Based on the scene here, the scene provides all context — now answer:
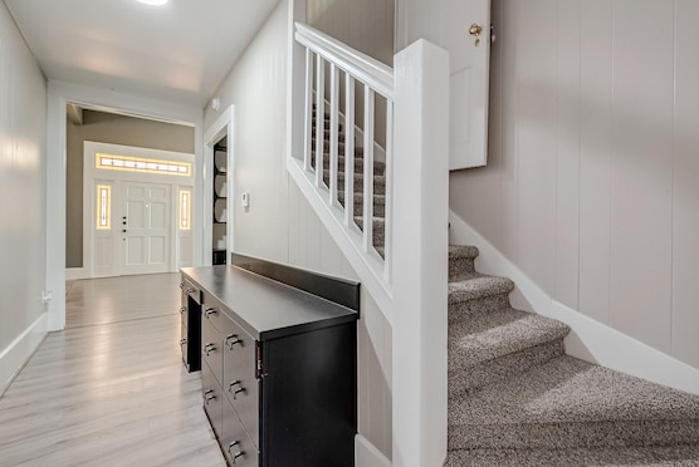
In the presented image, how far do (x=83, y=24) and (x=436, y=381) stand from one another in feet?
10.7

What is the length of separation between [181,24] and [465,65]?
202 cm

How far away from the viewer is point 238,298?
5.79 feet

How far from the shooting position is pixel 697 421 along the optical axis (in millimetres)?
1228

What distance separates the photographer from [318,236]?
5.86 ft

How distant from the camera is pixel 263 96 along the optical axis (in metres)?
2.57

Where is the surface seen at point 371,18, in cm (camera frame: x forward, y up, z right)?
(291, 183, 19)

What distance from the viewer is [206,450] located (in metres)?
1.70

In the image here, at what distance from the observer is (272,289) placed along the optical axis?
2.02 metres

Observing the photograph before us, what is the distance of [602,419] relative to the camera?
1.21 m

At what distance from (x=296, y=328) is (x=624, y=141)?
1.61 meters

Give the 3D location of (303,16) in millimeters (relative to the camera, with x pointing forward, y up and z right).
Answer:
(2018, 1260, -262)

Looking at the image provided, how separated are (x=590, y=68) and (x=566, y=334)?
50.2 inches

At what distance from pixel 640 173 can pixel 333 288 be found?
1426 mm

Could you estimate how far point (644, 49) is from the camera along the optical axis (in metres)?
1.41

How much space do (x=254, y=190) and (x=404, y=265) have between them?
6.23 feet

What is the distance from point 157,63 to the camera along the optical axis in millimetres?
3103

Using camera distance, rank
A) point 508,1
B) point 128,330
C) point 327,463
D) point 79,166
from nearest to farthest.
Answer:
point 327,463, point 508,1, point 128,330, point 79,166

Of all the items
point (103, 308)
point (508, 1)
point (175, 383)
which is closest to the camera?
point (508, 1)

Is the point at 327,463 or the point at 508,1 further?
the point at 508,1

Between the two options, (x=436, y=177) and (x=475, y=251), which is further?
(x=475, y=251)

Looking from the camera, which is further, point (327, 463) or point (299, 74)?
point (299, 74)

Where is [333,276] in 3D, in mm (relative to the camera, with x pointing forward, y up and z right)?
(1640, -200, -69)
